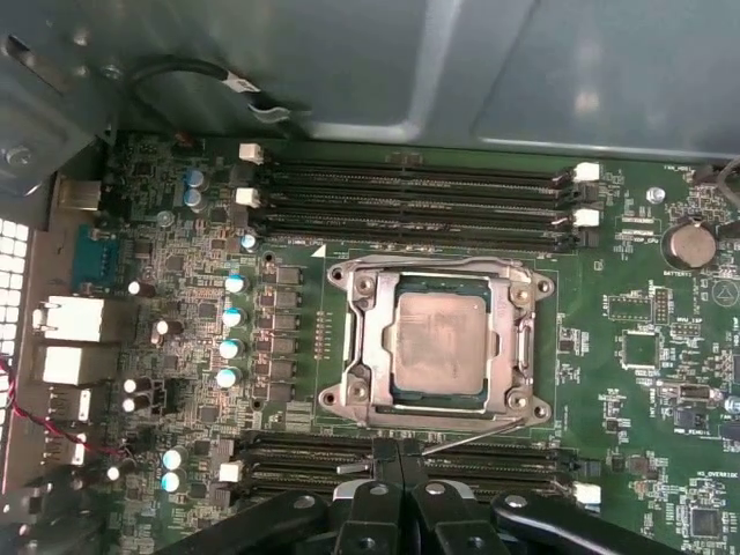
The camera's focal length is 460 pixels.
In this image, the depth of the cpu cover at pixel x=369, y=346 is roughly 20.0 centimetres.
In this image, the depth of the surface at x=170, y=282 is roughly 20.9 centimetres.
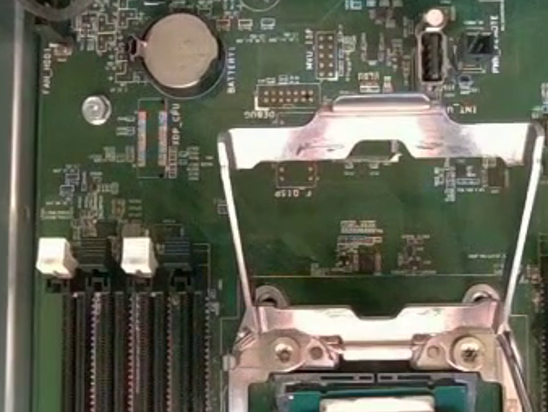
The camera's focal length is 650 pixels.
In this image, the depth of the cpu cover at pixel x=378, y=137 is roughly 16.2 centimetres.
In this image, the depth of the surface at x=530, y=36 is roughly 16.9 centimetres.
